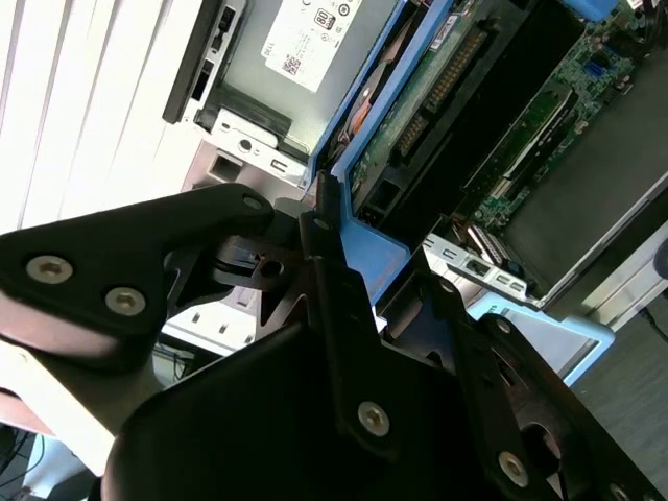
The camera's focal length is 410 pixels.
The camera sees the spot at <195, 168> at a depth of 18 in.
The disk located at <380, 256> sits 5 in from the camera.
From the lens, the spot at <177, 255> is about 3 in away.
